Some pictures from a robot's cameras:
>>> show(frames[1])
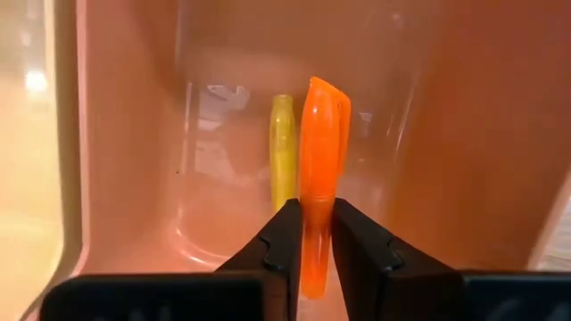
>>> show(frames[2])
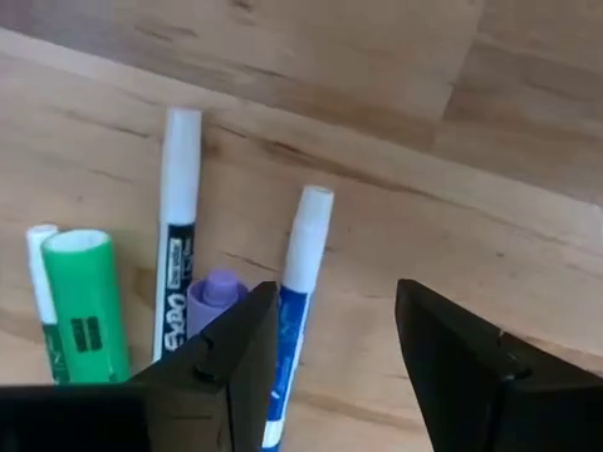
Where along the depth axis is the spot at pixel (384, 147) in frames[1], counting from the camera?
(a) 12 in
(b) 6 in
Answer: (b) 6 in
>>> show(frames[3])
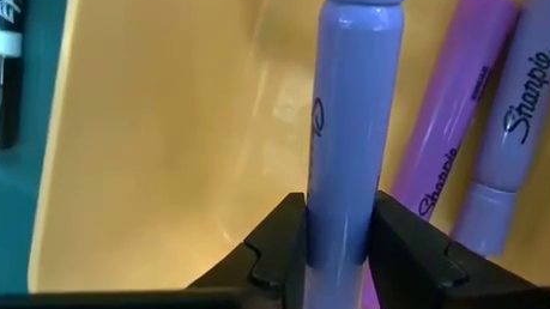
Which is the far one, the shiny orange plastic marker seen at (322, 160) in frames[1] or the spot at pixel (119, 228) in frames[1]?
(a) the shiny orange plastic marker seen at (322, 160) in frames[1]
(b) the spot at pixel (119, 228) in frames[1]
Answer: (b) the spot at pixel (119, 228) in frames[1]
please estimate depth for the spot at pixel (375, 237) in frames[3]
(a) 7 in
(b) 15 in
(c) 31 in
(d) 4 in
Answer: (d) 4 in
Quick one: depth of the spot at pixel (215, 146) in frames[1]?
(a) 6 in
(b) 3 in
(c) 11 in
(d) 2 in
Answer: (a) 6 in
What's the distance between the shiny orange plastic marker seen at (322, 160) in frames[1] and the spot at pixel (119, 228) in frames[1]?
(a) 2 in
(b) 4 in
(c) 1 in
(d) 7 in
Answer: (b) 4 in
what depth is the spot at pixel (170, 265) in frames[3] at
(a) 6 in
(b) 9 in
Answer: (a) 6 in
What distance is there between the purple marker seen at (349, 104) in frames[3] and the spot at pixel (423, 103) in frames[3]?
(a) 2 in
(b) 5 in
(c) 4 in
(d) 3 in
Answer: (d) 3 in
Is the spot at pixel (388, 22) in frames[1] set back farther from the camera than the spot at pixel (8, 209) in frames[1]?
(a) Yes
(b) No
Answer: (b) No
